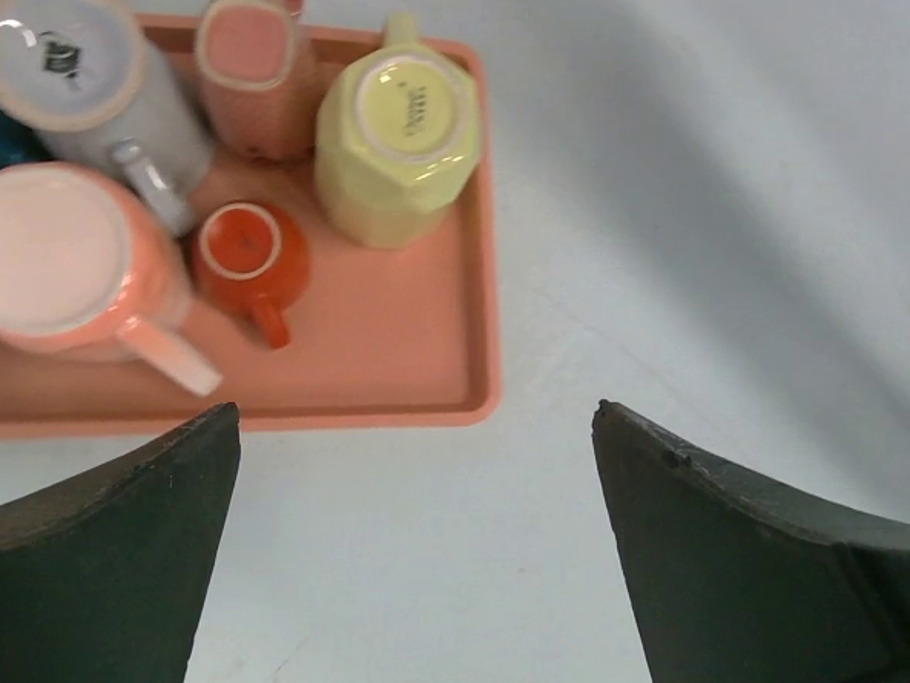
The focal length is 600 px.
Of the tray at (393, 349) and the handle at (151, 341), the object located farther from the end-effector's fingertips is the tray.
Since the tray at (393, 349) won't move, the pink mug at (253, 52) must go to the right in the image to meet it.
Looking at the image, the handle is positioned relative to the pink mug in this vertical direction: down.
